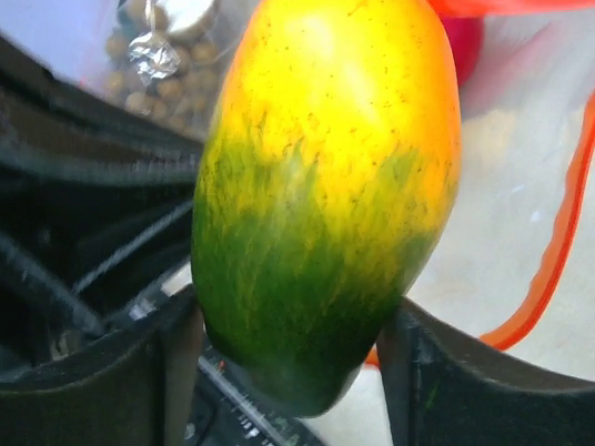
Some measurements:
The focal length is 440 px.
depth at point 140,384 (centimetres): 8.7
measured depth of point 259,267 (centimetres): 10.1
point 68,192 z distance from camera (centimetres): 11.2
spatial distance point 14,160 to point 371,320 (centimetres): 8.8
